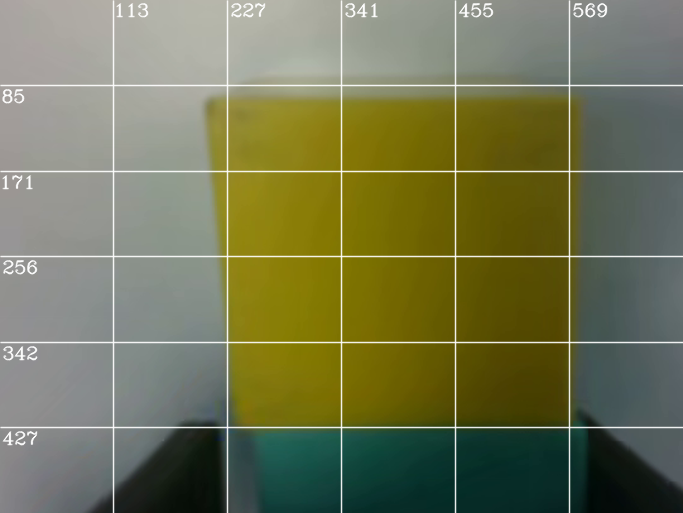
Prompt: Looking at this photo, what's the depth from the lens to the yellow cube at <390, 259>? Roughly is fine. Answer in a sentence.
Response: The picture puts the yellow cube at <390, 259> at a depth of 83 millimetres.

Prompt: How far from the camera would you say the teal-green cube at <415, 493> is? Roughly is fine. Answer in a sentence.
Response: Measured from the camera, the teal-green cube at <415, 493> is 91 millimetres away.

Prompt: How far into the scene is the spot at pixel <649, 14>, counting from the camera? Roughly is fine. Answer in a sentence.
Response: The range from the camera to the spot at pixel <649, 14> is 105 millimetres.

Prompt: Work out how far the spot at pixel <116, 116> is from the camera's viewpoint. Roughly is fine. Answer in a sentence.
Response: Seen from the camera, the spot at pixel <116, 116> lies at a depth of 108 millimetres.

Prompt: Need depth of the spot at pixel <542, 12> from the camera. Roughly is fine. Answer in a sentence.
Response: The spot at pixel <542, 12> appears at a camera distance of 105 millimetres.

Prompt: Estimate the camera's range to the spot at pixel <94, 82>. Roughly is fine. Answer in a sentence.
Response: The estimated depth of the spot at pixel <94, 82> from the camera is 106 millimetres.

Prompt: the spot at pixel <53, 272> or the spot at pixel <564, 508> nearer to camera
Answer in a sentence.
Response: From the camera's viewpoint, the closer of the spot at pixel <53, 272> and the spot at pixel <564, 508> is the spot at pixel <564, 508>.

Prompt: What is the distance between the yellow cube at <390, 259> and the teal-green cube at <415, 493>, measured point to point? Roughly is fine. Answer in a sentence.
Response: Measured point to point, the yellow cube at <390, 259> and the teal-green cube at <415, 493> are 34 millimetres apart.

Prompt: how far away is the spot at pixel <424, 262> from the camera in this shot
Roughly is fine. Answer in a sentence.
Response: From where the picture was taken, the spot at pixel <424, 262> is about 84 millimetres away.

